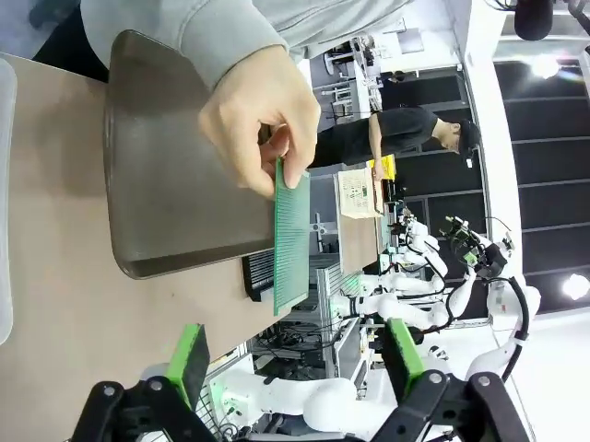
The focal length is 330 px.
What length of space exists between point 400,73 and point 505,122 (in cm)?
211.7

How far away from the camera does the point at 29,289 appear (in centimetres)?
36.1

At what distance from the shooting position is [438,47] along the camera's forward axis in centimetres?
516.4

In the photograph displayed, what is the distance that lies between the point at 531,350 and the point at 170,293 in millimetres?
4784

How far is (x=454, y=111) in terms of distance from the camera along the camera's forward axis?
17.092 feet

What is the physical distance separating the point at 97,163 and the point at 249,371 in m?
0.865

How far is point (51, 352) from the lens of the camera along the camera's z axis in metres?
0.377

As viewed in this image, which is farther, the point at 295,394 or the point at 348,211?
the point at 348,211

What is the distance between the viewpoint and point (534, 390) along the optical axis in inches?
104.00

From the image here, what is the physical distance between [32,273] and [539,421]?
3675mm

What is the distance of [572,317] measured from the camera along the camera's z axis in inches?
155.79

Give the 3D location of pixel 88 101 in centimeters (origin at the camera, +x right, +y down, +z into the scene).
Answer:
(-36.3, -21.7, 47.6)

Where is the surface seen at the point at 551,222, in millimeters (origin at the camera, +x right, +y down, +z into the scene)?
(4314, -50, 4431)

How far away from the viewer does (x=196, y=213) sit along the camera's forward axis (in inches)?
18.16

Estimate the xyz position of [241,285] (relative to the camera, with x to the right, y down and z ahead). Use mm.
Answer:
(-148, 167, 895)

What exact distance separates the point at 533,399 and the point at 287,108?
3.869 m

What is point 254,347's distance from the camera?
7.434ft

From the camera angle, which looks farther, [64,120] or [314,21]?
[314,21]

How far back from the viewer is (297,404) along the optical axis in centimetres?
88.1

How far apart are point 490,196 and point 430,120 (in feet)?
13.109

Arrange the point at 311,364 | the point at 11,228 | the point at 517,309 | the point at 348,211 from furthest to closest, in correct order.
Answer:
1. the point at 311,364
2. the point at 348,211
3. the point at 517,309
4. the point at 11,228

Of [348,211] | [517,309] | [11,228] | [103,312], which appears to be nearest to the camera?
[11,228]
